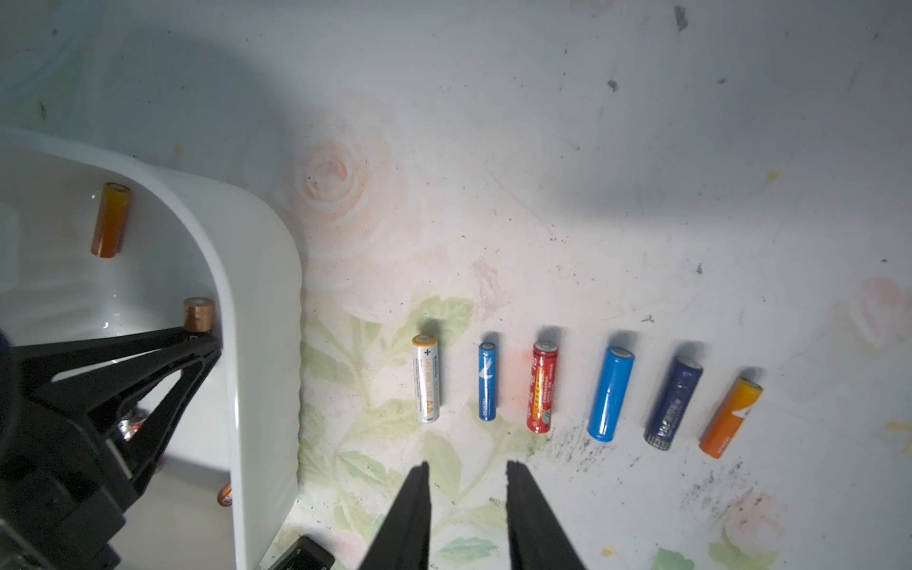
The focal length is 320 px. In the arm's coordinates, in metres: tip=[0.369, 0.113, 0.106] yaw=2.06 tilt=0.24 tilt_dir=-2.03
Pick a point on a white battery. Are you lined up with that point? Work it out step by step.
White battery: pixel (425, 359)
Where the gripper would land: (483, 347)
Offset right in the image ≈ -0.032 m
Offset up in the image ≈ -0.007 m
Image right, in the arm's axes = (cos(yaw), sin(yaw)) = (cos(2.06), sin(2.06)) = (-0.470, 0.883)
Image up, in the arm's axes = (-sin(yaw), cos(yaw)) = (-0.883, -0.470)
Move = offset right × image right + offset up × image up = -0.032 × (-0.470, 0.883) + (-0.007) × (-0.883, -0.470) = (0.021, -0.025) m
Target = tip + move = (0.369, 0.113) + (0.021, -0.025) = (0.390, 0.088) m
Distance to move = √(0.021² + (-0.025)²) = 0.033 m
Lined up (within 0.02 m)? 0.033 ≥ 0.02, so no
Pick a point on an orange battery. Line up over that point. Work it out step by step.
Orange battery: pixel (745, 393)
Where the gripper would land: (483, 347)
Offset right in the image ≈ 0.134 m
Offset up in the image ≈ -0.015 m
Image right, in the arm's axes = (cos(yaw), sin(yaw)) = (cos(2.06), sin(2.06)) = (-0.470, 0.883)
Image up, in the arm's axes = (-sin(yaw), cos(yaw)) = (-0.883, -0.470)
Move = offset right × image right + offset up × image up = 0.134 × (-0.470, 0.883) + (-0.015) × (-0.883, -0.470) = (-0.050, 0.125) m
Target = tip + move = (0.369, 0.113) + (-0.050, 0.125) = (0.319, 0.238) m
Distance to move = √((-0.050)² + 0.125²) = 0.135 m
Lined up to begin with (within 0.02 m)? 0.135 ≥ 0.02, so no
